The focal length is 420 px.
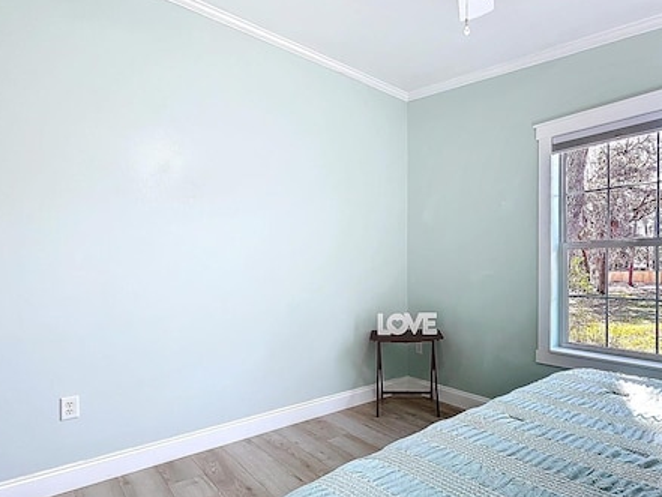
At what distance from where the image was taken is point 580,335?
8.69ft

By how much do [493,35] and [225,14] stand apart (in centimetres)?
165

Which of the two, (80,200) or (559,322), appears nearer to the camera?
(80,200)

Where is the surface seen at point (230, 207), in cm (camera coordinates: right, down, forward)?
(-60, -24, 275)

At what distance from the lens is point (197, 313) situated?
261 centimetres

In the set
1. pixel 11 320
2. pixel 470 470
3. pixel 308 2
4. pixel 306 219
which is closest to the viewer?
pixel 470 470

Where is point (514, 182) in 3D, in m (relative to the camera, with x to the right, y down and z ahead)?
(1.33, -0.47, 2.92)

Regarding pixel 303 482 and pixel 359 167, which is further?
pixel 359 167

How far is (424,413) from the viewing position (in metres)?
3.05

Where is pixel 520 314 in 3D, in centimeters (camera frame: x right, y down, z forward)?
(137, 48, 285)

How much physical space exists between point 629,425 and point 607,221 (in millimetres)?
1749

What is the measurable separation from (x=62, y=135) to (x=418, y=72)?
7.76 ft

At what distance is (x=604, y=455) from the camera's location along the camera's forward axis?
3.45 ft

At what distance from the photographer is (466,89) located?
3.25 metres

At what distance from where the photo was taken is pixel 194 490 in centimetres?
215

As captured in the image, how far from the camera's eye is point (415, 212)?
11.9 ft

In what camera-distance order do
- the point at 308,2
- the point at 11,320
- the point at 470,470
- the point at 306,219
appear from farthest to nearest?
the point at 306,219 > the point at 308,2 > the point at 11,320 > the point at 470,470

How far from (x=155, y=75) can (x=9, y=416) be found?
184cm

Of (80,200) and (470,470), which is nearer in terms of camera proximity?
(470,470)

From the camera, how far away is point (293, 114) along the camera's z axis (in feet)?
9.98

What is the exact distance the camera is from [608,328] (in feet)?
8.30

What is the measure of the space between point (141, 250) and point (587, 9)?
9.29ft

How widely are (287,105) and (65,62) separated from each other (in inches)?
48.5
